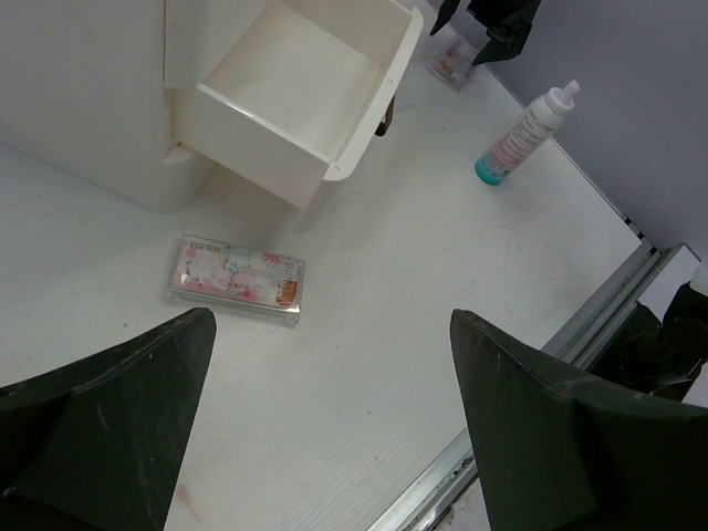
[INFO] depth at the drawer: 40.1 cm
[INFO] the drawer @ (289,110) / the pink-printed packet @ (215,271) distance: 16.3 cm
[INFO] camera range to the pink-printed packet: 38.2 cm
